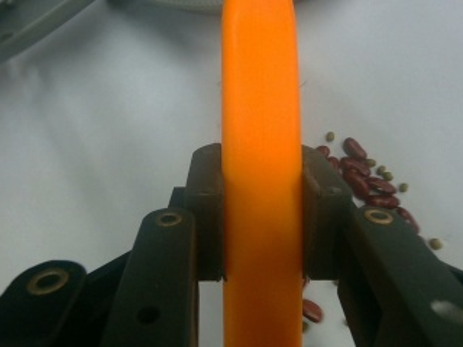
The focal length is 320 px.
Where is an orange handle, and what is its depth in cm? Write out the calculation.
Location: (262, 145)
Edges: (223, 173), (300, 173)
Span in the image = 300 - 223 = 77 px
Physical span ≈ 1.8 cm
Depth = focal length · physical span / span in the image = 320 · 1.8 / 77 = 7.5 cm
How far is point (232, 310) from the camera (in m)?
0.075
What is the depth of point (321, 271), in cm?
7.3
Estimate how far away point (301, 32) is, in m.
0.194
